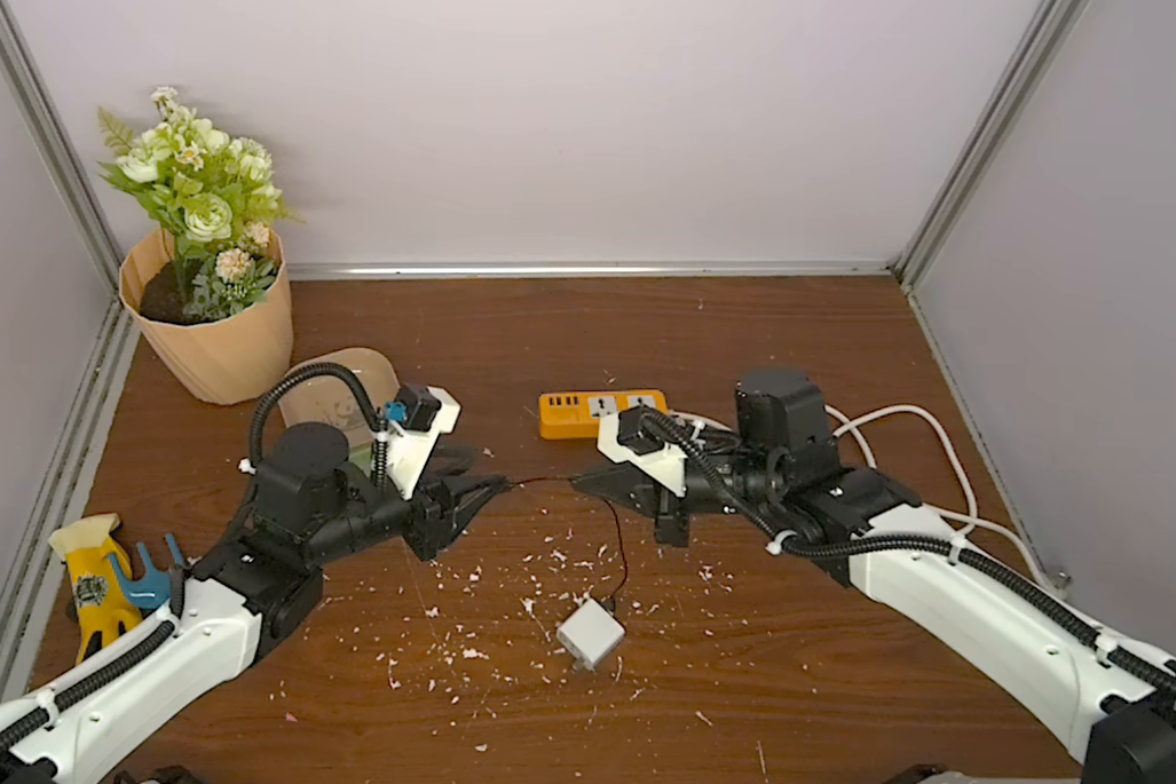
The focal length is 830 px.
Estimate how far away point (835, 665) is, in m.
0.870
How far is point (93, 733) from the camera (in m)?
0.466
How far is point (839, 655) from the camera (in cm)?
87.5
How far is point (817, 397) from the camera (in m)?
0.635
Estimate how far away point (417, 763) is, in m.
0.815
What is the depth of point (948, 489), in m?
1.008
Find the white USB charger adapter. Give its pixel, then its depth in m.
(591, 634), 0.866 m
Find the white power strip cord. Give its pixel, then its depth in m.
(846, 428), 1.048 m
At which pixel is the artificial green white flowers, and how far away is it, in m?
(216, 200), 0.927 m
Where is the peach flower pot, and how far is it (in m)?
(244, 358), 0.988 m
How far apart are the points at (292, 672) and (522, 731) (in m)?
0.246
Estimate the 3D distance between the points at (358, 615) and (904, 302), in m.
0.926
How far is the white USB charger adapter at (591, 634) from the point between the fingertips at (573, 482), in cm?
20.2
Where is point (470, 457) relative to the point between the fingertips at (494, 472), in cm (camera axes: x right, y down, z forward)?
-2.2, -1.3, 0.3
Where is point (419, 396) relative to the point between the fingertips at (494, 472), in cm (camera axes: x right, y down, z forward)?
-6.4, -7.7, -10.1
